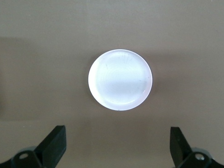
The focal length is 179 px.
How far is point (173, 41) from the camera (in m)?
0.51
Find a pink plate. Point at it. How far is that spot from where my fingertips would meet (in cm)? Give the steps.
Where the fingertips would meet: pixel (119, 130), depth ≈ 16.4 cm
Pink plate: pixel (120, 80), depth ≈ 53.1 cm
Ahead = object depth − fingertip depth = 53.1 − 16.4 = 36.7 cm
Right of the fingertips ≈ -2.3 cm
Down from the fingertips ≈ -1.8 cm
Distance = √(ahead² + right² + down²) = √(36.7² + (-2.3)² + (-1.8)²) = 36.8 cm
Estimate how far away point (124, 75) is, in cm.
52.8
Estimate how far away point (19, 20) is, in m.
0.49
